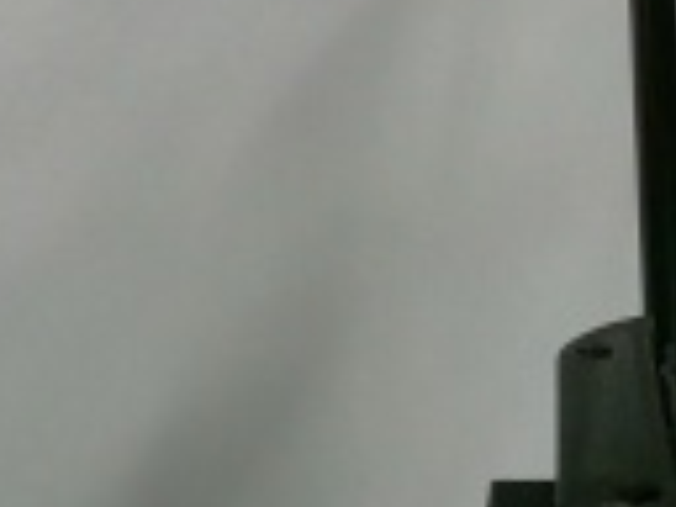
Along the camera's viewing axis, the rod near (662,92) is 4.4 inches out.
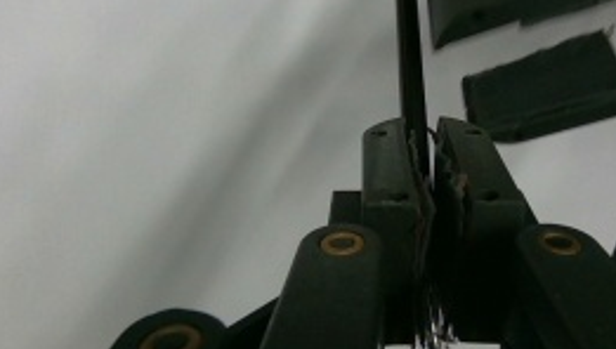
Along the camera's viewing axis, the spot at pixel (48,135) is 9.2 inches out.
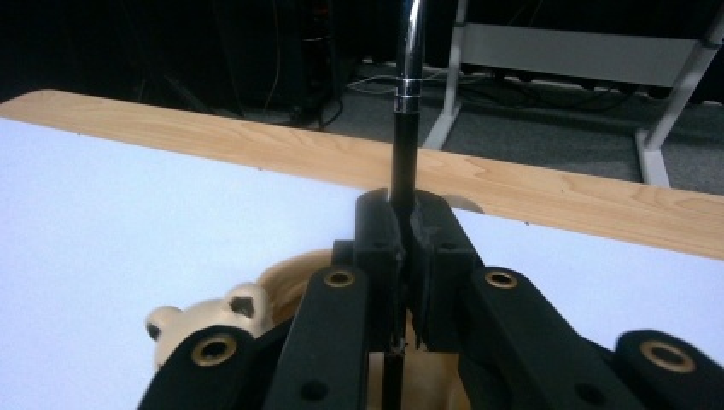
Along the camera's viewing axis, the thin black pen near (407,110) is 3.6 inches out.
